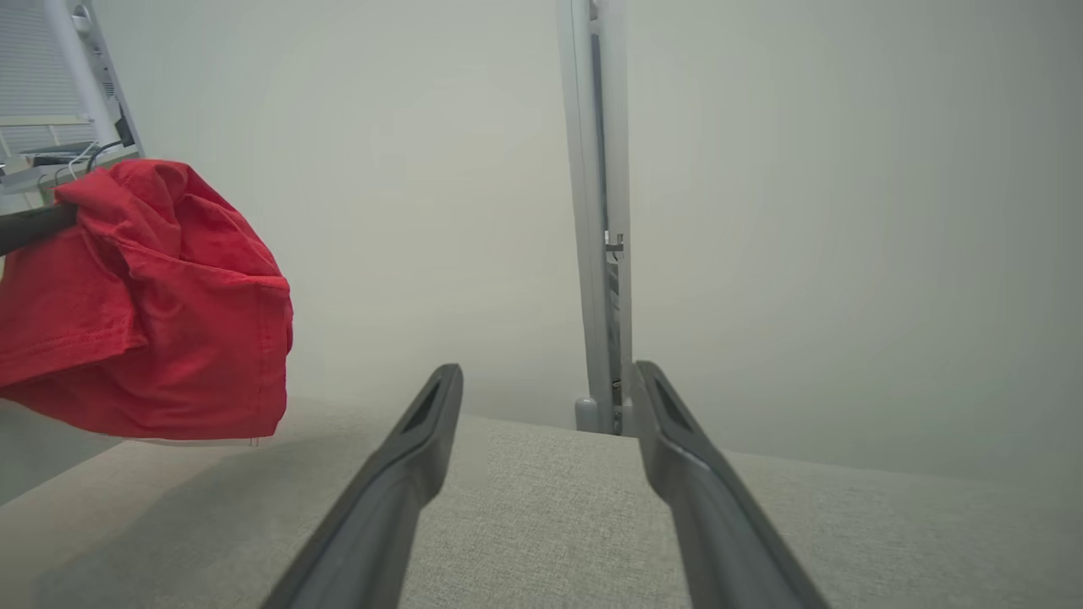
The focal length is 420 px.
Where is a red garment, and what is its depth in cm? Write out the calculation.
Position in the image: (148, 311)
Opposite edges: (145, 160), (145, 436)
Size in the image = 436 − 160 = 276 px
Actual size ≈ 17.2 cm
Distance = focal length × actual size ÷ size in the image = 420 × 17.2 ÷ 276 = 26.2 cm
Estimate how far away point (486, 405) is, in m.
0.76
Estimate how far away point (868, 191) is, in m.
0.43
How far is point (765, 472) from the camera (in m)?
0.32
